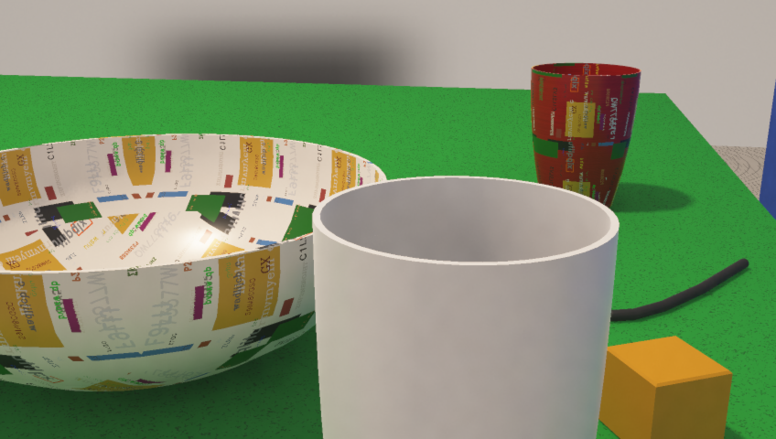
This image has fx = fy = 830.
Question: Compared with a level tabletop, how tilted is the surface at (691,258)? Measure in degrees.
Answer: 0

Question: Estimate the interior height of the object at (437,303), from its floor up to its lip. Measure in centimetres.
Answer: 10.7

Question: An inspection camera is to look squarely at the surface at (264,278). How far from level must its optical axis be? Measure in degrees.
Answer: 6

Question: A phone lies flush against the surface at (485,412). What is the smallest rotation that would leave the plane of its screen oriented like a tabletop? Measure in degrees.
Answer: 89

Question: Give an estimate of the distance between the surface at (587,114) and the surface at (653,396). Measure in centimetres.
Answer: 33.4

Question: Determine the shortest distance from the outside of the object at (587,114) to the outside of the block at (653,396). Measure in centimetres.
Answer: 28.8

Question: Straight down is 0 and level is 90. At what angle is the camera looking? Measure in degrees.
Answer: 73

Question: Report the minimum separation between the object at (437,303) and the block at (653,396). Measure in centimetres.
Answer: 4.2

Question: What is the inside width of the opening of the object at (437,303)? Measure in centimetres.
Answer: 8.5

